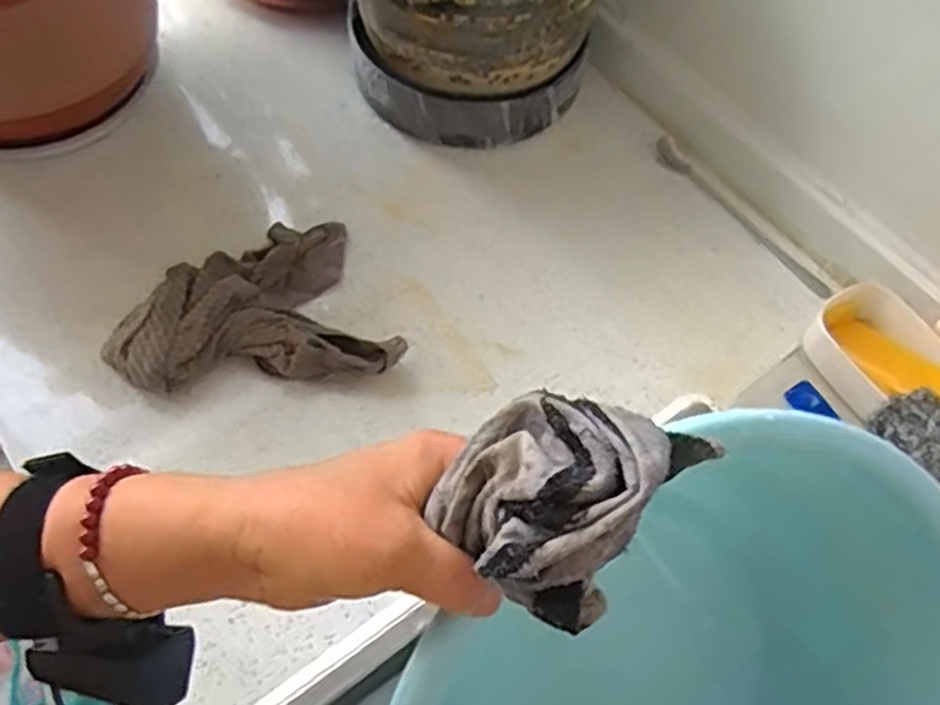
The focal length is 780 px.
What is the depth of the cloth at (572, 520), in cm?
26.3
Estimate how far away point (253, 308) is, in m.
0.555
